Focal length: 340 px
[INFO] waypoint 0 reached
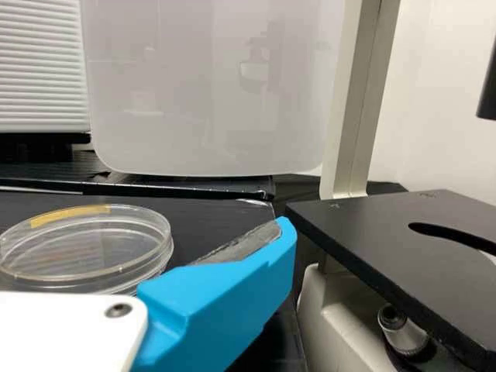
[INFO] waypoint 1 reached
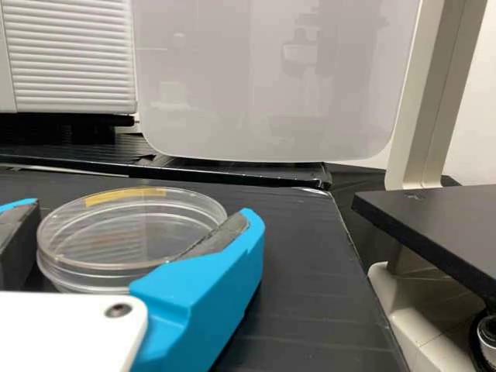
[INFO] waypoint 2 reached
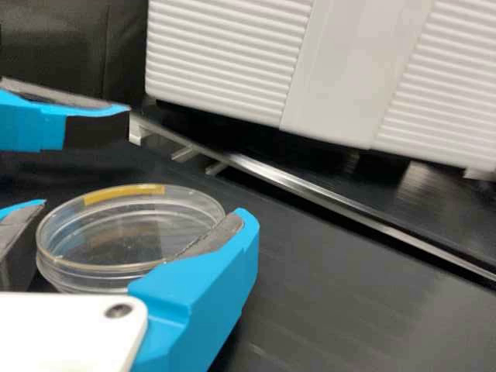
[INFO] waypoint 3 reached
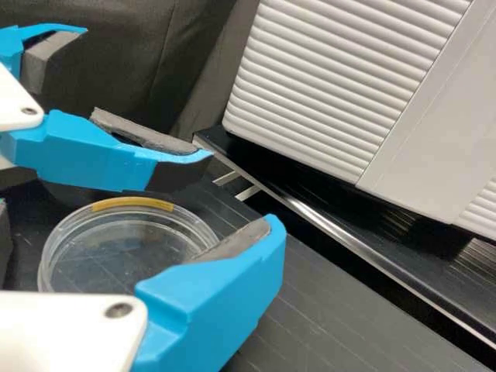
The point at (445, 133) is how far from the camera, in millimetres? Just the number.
290

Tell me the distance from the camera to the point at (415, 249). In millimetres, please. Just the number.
374

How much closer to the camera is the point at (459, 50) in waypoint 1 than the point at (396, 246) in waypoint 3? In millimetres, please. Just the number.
92

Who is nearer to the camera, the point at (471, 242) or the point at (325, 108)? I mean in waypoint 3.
point at (325, 108)

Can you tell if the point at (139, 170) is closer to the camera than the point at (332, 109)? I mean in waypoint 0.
No.

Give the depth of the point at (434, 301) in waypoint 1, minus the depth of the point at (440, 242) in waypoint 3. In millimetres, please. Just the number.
-145

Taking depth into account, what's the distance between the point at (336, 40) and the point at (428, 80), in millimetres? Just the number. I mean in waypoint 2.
74

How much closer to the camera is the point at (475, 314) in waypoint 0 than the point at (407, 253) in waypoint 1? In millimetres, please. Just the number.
96

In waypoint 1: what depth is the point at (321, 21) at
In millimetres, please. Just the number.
342

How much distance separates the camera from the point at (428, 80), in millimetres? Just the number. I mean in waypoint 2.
246

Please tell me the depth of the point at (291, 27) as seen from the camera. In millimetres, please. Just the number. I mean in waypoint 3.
261

